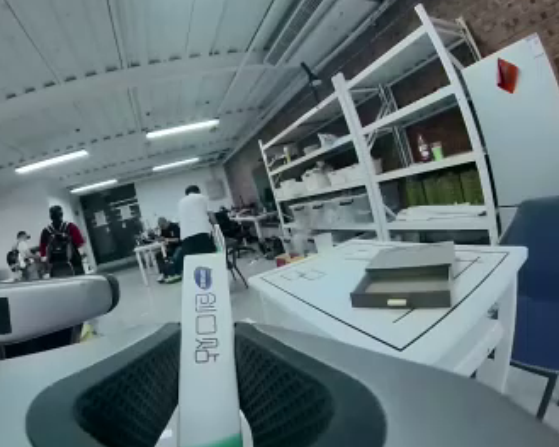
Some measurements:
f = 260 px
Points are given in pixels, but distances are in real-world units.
Prompt: How far do you reckon the spot at (267, 211) is from the spot at (116, 5)?
Response: 4.36 meters

Prompt: how far is the spot at (136, 189) from the spot at (116, 9) in real life
Response: 4.18 meters

Prompt: Guess how far the spot at (116, 5) is from the lens.
Response: 1.34 meters

